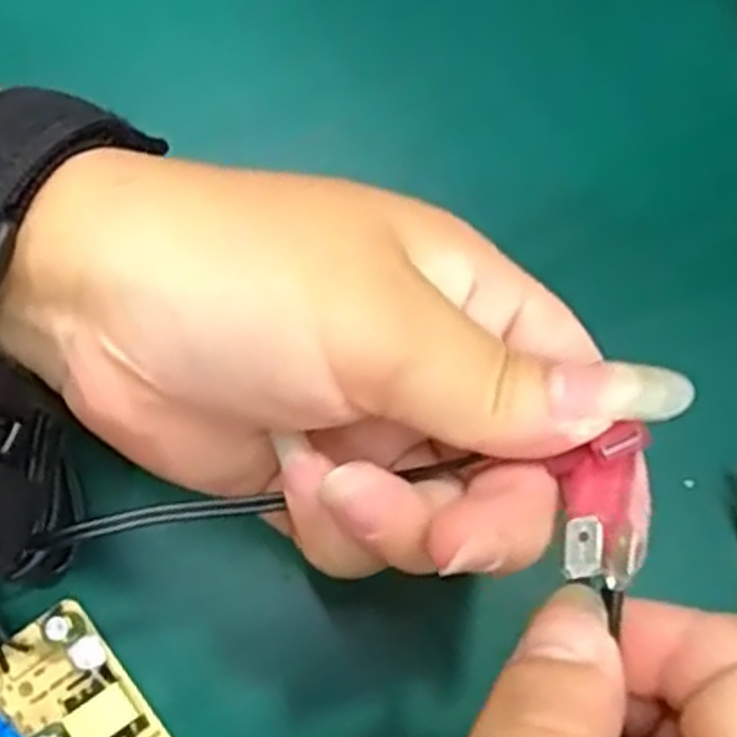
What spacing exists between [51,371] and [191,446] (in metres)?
0.031

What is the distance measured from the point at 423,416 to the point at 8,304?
0.266 ft

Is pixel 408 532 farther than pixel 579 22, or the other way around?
pixel 579 22

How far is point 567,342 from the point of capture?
201 millimetres

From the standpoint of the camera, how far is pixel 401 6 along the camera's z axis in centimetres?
32.0

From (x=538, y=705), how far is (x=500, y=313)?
0.074 m

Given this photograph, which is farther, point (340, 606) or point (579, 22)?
point (579, 22)

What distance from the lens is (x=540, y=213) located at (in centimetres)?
28.9

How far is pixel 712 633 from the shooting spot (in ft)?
0.540

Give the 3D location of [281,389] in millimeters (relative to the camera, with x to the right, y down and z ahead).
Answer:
(-15, 4, 176)

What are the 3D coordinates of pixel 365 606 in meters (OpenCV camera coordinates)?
(-0.001, 0.062, 0.266)

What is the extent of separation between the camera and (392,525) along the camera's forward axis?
0.183 meters

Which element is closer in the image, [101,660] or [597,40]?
[101,660]

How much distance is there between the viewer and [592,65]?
30.7 cm

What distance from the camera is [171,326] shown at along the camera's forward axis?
17.8cm

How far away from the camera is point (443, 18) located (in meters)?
0.317

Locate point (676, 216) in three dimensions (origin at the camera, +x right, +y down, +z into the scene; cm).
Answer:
(8.1, -3.9, 28.8)

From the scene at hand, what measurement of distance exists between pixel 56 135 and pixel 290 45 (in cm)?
16.2

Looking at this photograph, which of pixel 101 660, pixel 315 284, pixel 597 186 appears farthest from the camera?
pixel 597 186

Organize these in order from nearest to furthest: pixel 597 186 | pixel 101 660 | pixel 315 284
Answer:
1. pixel 315 284
2. pixel 101 660
3. pixel 597 186

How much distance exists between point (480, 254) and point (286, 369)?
0.158ft

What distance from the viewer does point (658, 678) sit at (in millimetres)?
167

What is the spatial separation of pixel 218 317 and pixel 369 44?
0.579 ft
